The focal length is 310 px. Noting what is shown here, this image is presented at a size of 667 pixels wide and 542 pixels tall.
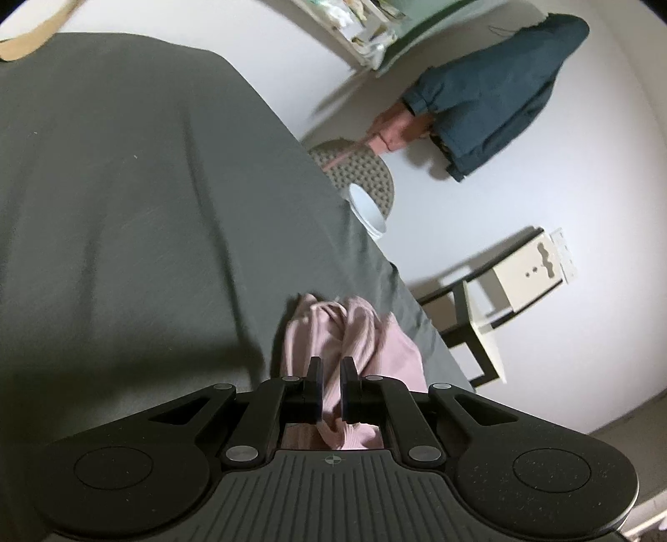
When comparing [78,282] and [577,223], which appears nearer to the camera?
[78,282]

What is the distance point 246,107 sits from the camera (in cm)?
30.4

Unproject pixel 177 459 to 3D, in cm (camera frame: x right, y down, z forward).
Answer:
(-3.2, 3.6, 5.4)

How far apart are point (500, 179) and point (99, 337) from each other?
159.9 cm

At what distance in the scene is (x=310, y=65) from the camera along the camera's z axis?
2.151 ft

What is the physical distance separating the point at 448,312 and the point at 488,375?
1.352 ft

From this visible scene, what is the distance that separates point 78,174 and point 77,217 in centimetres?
2.9

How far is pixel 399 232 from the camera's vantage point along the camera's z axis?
1579mm

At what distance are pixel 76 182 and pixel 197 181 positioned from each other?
9.1 cm

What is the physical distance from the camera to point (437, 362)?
15.49 inches

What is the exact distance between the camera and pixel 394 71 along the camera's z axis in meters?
1.11

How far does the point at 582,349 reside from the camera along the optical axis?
1.54m

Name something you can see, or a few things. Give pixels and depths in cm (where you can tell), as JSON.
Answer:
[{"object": "pink garment", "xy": [354, 334]}, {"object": "bed sheet", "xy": [125, 188], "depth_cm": 14.1}]

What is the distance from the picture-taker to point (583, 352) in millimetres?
1552

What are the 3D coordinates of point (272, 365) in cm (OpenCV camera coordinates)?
(-3.3, 4.3, 17.8)

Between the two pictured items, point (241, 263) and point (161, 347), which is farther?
point (241, 263)

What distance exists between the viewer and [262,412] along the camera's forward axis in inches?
3.15

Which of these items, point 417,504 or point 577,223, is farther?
point 577,223
